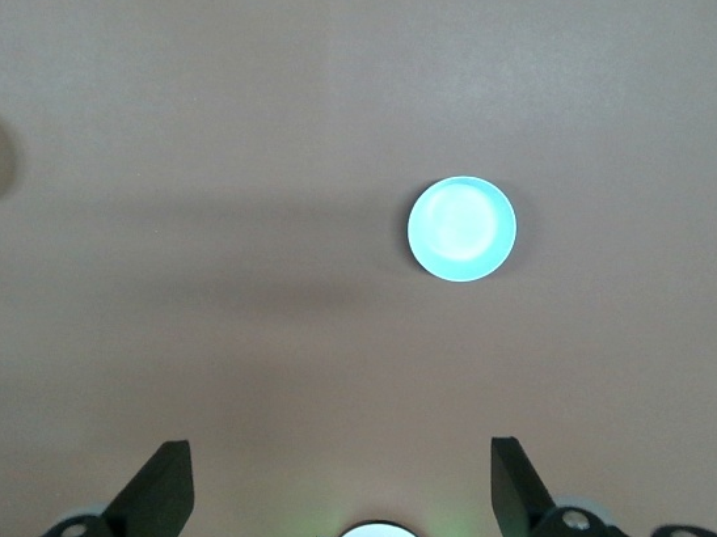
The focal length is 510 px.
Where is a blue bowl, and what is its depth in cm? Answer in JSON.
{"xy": [460, 228], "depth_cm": 60.3}
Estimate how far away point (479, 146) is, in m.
0.586
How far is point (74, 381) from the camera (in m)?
0.708
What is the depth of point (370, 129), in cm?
59.0
